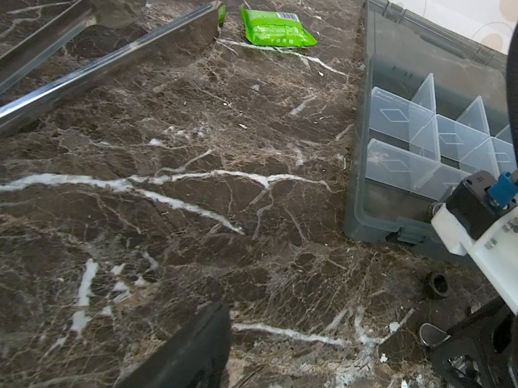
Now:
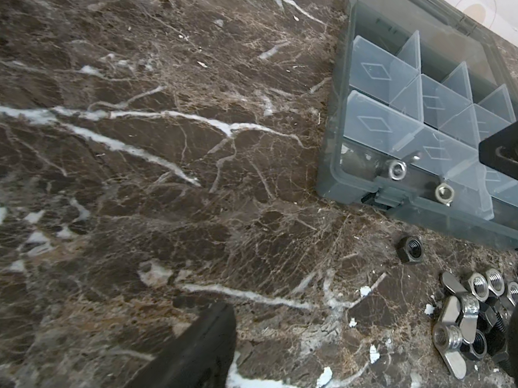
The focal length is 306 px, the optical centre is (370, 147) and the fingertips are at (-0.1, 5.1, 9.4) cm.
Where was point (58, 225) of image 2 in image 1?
[135, 275]
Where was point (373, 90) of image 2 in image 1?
[393, 132]
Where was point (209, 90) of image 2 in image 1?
[249, 148]
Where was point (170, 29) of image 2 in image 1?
[216, 99]
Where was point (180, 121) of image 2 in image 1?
[226, 178]
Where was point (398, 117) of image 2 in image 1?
[415, 158]
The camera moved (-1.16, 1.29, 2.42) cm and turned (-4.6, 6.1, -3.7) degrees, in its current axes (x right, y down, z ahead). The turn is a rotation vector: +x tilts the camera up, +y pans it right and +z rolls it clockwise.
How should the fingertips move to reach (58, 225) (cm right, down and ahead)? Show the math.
Same point in image 1: (135, 275)
Lens distortion: small
Without the rotation = (135, 275) rotated by (4.6, -6.1, 3.7) degrees = (79, 240)
Shift in x = 79 - 58 = 21 px
Pixels from centre = 79 - 370 = -291 px
Depth = (focal length · move right - pixels from centre · move ahead) / shift = (306 · (-1.16) - (-291) · 2.42) / 21 = (-354.96 - (-704.22)) / 21 = 349.26 / 21 = 16.6 cm
Right of the camera ≈ -17.0 cm
Down from the camera ≈ 4.0 cm
From the fingertips = (right, down, depth) - fingertips = (-17.0, 4.0, 16.6) - (-0.1, 5.1, 9.4) = (-16.9, -1.1, 7.2) cm
If I closed now, would that point be between the fingertips? no
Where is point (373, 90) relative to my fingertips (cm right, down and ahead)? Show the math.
Same point in image 1: (393, 132)
Lens distortion: small, but non-square pixels can throw off triangulation
Depth ≈ 32.9 cm
Right of the camera ≈ 0.3 cm
Down from the camera ≈ -5.8 cm
From the fingertips = (right, down, depth) - fingertips = (0.3, -5.8, 32.9) - (-0.1, 5.1, 9.4) = (0.4, -10.9, 23.5) cm
If I closed now, would that point be between the fingertips? no
